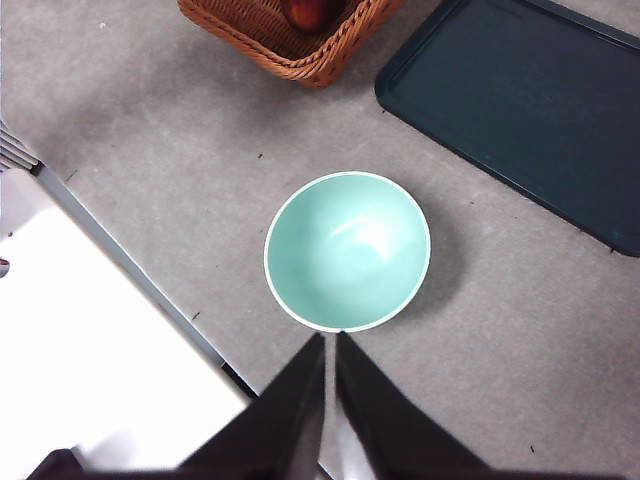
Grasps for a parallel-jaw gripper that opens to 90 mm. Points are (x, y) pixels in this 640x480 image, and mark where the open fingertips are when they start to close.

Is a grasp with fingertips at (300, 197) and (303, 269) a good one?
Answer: No

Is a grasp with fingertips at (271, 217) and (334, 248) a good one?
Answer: Yes

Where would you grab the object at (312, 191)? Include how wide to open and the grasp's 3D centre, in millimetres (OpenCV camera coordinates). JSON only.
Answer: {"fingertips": [[331, 170], [334, 246]], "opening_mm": 68, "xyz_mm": [4, -25, 368]}

